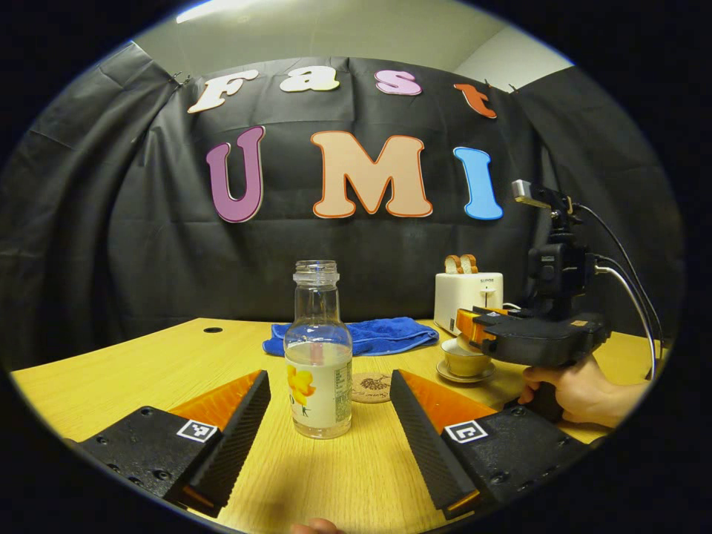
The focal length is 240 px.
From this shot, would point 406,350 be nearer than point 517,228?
Yes

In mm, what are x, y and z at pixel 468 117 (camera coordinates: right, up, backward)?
(516, 737, -758)

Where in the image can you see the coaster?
(371, 388)

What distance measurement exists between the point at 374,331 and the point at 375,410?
0.303 m

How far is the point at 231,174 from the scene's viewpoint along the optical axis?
657 millimetres

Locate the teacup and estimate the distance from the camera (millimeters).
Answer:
[464, 363], 297 millimeters

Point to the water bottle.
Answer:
[318,355]

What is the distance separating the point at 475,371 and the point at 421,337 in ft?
0.691

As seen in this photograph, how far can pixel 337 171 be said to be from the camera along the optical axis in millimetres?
689

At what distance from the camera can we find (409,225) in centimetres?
73.2

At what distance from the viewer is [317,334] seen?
0.198 meters

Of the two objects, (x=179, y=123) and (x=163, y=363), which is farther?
(x=179, y=123)

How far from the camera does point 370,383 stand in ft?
1.090

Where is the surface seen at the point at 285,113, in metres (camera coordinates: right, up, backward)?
(-0.236, 0.643, -0.668)

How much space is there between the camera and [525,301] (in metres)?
0.761

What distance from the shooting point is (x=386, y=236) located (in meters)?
0.725

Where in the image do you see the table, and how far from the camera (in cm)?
(153, 371), 28.0 cm

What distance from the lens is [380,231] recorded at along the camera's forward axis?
2.372ft

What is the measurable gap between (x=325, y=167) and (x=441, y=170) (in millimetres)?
401

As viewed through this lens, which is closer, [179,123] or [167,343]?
[167,343]

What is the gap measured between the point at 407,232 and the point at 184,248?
75.0 cm
